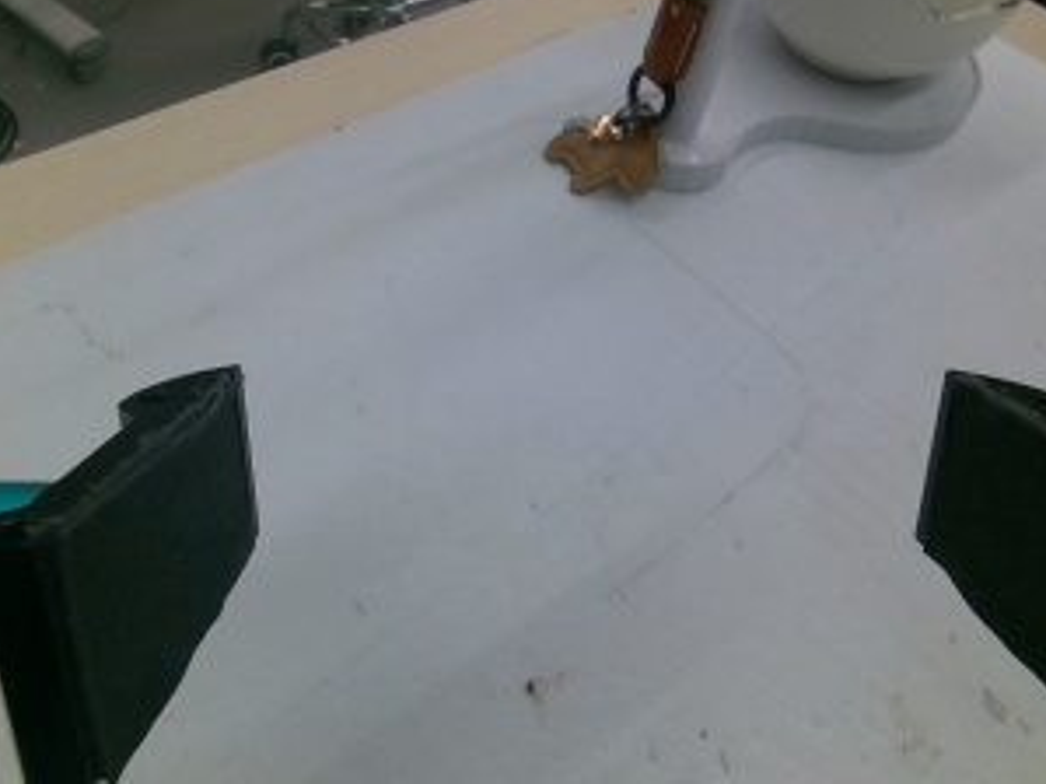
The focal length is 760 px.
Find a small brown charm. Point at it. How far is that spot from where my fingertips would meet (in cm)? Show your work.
Where the fingertips would meet: at (580, 406), depth ≈ 11.2 cm
Small brown charm: at (606, 148), depth ≈ 35.3 cm
Forward = object depth − fingertip depth = 35.3 − 11.2 = 24.1 cm
Right of the fingertips ≈ 3.5 cm
Down from the fingertips ≈ -10.6 cm
Total distance = √(forward² + right² + down²) = √(24.1² + 3.5² + (-10.6)²) = 26.6 cm
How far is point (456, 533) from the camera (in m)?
0.247
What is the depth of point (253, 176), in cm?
33.3
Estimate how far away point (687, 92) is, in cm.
33.9
